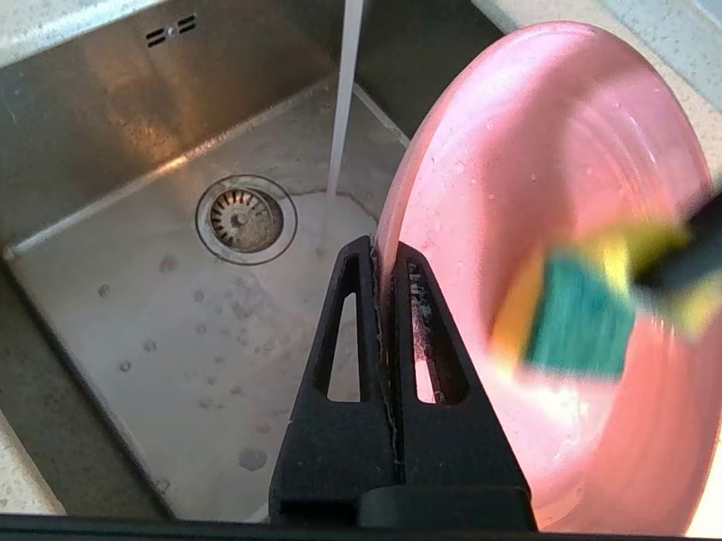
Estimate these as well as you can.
- Report the depth value at pixel 43,377. Measure in centimetres. Digits only.
= 38.0
- Pixel 197,118 and pixel 15,207: which one is nearer to the camera?
= pixel 15,207
- hey which is further back, pixel 61,239 or pixel 92,479
= pixel 61,239
- depth of pixel 97,273
Measure in centimetres. Digits only.
= 51.0
- How far is pixel 167,310 from where the picture was taken? Measure in centimetres. Digits only.
= 51.3
- Estimate the real-world distance between pixel 61,239 and pixel 97,273. Measure in centimetres. Digits only.
= 5.8
